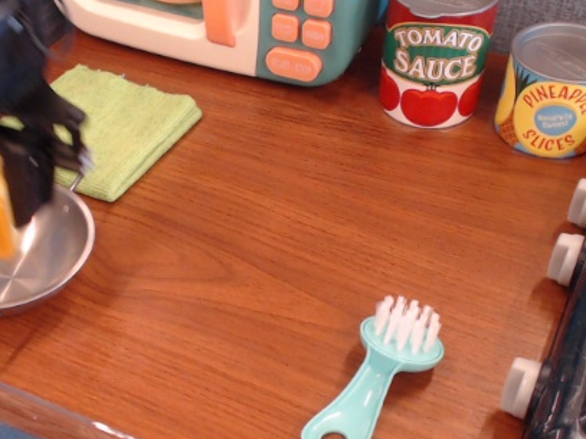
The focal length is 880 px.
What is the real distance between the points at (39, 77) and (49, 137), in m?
0.031
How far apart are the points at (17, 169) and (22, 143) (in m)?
0.013
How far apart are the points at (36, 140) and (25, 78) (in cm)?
3.1
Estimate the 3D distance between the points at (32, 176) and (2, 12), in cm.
7.6
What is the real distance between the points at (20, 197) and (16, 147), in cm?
2.9
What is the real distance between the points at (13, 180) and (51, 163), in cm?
2.0
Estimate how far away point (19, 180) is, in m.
0.410
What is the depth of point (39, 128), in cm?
40.2
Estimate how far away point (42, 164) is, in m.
0.413
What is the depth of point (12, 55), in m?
0.391
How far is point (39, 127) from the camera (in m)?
0.403
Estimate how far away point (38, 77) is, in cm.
41.5
